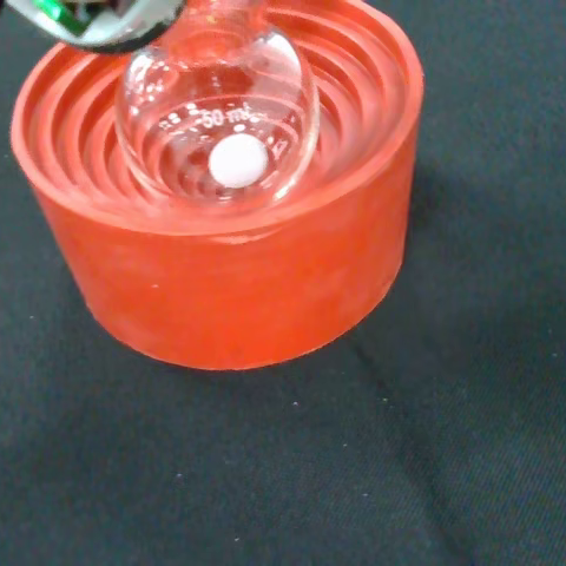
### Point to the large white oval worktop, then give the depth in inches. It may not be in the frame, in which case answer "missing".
missing

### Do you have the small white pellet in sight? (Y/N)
Y

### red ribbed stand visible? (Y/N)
Y

